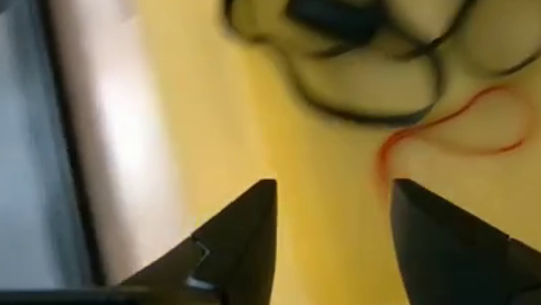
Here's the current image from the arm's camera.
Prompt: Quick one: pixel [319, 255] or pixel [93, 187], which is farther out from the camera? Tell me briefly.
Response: Pixel [93, 187] is the farther one.

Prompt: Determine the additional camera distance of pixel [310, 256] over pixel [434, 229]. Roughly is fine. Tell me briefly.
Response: Estimated 17cm.

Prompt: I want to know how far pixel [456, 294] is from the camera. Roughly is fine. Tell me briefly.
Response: Depth: 7cm.

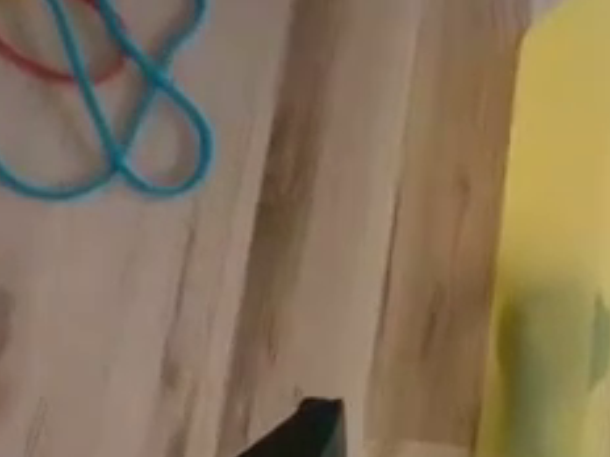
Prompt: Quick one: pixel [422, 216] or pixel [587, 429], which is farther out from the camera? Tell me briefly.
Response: Pixel [422, 216] is the farther one.

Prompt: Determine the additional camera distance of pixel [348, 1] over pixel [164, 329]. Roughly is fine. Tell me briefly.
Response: Estimated 4cm.

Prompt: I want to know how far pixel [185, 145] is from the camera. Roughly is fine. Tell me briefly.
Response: Depth: 24cm.

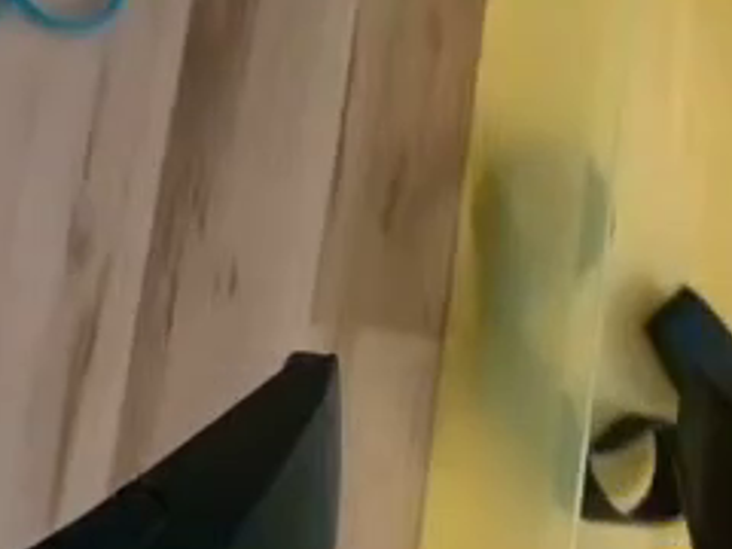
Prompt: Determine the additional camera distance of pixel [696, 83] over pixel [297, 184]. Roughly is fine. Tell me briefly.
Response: Estimated 7cm.

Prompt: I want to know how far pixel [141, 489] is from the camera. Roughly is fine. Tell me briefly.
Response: Depth: 7cm.

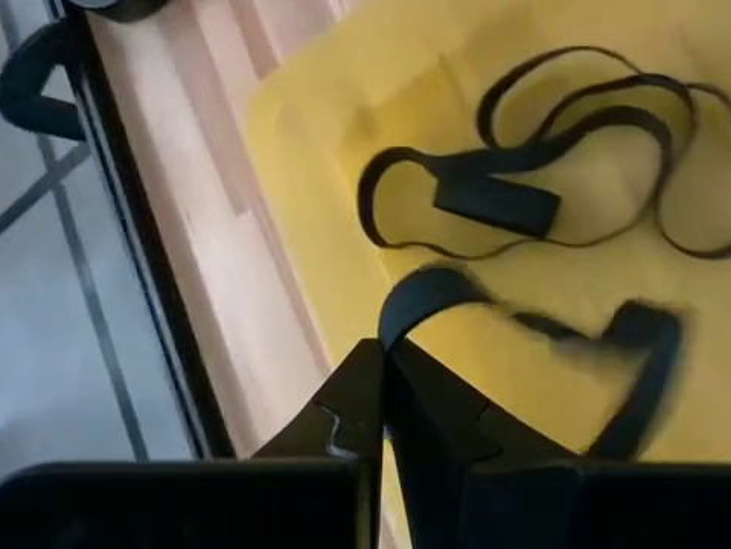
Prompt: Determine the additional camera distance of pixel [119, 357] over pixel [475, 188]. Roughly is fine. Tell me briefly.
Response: Estimated 148cm.

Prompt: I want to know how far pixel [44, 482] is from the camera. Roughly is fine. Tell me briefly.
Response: Depth: 3cm.

